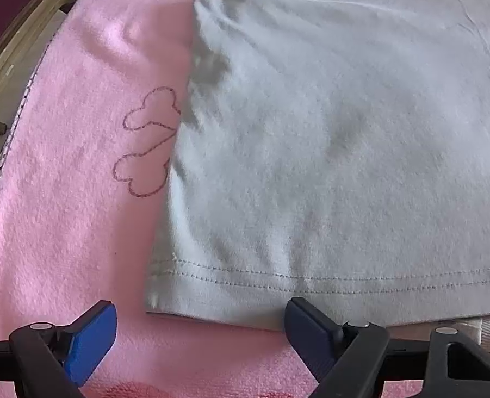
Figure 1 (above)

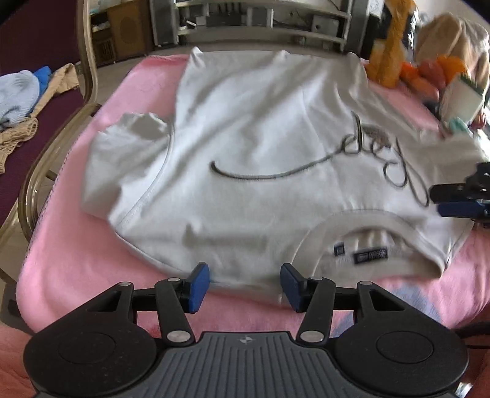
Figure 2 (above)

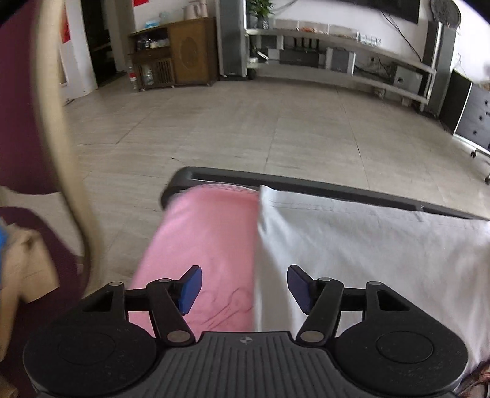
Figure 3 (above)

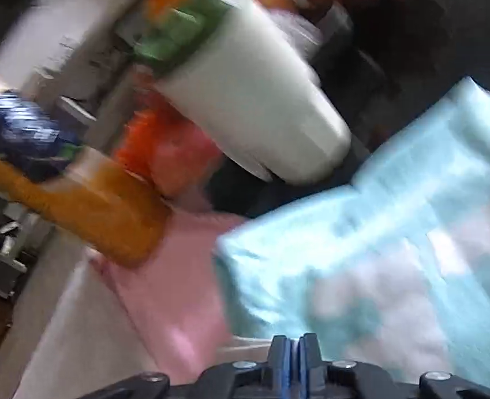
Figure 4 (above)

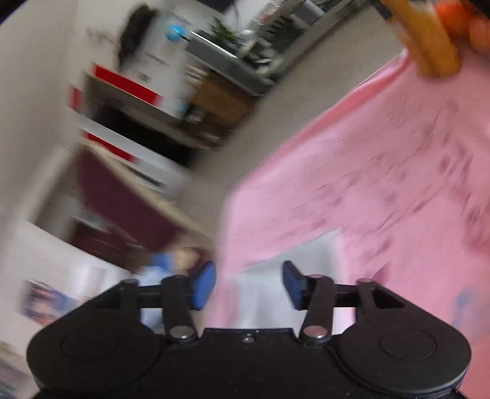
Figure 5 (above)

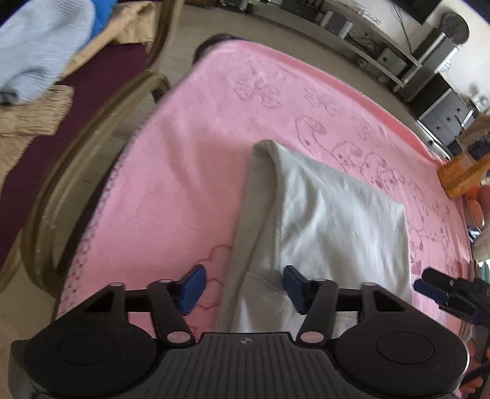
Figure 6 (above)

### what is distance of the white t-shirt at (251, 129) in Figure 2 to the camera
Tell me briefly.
0.243 m, roughly.

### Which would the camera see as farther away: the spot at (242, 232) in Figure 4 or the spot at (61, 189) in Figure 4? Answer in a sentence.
The spot at (61, 189) in Figure 4 is the farther one.

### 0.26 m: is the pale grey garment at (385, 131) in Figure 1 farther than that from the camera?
no

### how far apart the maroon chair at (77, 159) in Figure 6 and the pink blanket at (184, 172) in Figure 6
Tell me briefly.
About 0.095 m, straight-line.

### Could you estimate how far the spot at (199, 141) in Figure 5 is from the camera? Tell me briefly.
2.531 m, roughly.

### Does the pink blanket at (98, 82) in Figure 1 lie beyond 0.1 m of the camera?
yes

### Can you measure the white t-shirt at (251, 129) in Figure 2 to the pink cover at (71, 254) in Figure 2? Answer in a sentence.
They're about 0.226 m apart.

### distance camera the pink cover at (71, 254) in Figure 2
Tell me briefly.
Somewhere near 0.158 m.

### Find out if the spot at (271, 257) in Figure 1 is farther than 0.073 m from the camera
yes

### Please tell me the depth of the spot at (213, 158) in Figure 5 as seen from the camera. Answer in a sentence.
The depth is 2.591 m.

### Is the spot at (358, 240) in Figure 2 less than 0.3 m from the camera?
yes

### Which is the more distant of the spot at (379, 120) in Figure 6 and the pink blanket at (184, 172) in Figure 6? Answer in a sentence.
That's the spot at (379, 120) in Figure 6.

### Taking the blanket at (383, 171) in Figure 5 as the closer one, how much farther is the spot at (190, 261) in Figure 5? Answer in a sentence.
The spot at (190, 261) in Figure 5 is 0.278 m farther back.

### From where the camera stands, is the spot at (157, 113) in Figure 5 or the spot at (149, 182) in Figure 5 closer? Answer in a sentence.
The spot at (157, 113) in Figure 5 is the nearer one.

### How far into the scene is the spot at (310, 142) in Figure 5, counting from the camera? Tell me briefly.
0.422 m, roughly.

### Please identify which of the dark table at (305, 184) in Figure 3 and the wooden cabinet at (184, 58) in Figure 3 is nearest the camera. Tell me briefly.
Should be the dark table.

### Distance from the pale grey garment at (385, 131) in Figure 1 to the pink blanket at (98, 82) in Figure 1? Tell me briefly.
About 0.181 m.

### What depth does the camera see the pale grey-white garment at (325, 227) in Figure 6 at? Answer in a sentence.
The pale grey-white garment at (325, 227) in Figure 6 sits about 0.188 m away.

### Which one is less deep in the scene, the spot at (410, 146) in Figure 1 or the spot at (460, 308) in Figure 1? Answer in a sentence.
That would be the spot at (460, 308) in Figure 1.

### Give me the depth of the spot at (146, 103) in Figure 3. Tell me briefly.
Roughly 1.490 m.

